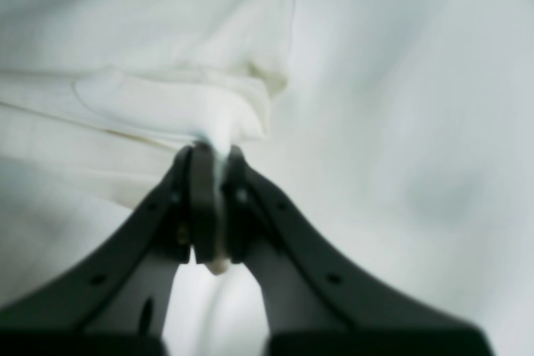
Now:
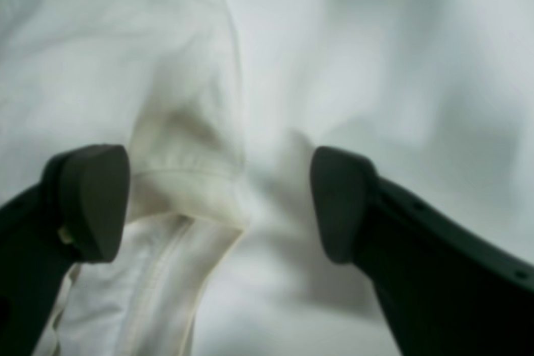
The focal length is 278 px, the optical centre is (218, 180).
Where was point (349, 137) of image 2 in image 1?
[295, 43]
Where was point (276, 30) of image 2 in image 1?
out of view
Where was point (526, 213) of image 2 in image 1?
[382, 85]
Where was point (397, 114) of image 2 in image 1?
[320, 32]
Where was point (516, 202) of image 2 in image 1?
[377, 80]
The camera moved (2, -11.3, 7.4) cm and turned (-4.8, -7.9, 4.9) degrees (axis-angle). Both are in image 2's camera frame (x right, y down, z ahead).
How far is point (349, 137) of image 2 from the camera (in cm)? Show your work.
Same point in image 1: (295, 43)
Lens distortion: small
With the camera's turn undone = (295, 43) rotated by (4.8, 7.9, -4.9) degrees = (329, -3)
Shift in y = -3 - 137 = -140 px
Pixels from centre = -3 - 180 = -183 px
Depth = (focal length * move down - pixels from centre * move ahead) / shift = (278 * (-11.3) - (-183) * 7.4) / (-140) = (-3141.4 - (-1354.2)) / (-140) = -1787.2 / (-140) = 12.8 cm
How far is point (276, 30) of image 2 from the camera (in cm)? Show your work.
Same point in image 1: out of view, so can't triangulate
Estimated depth: about 13.3 cm
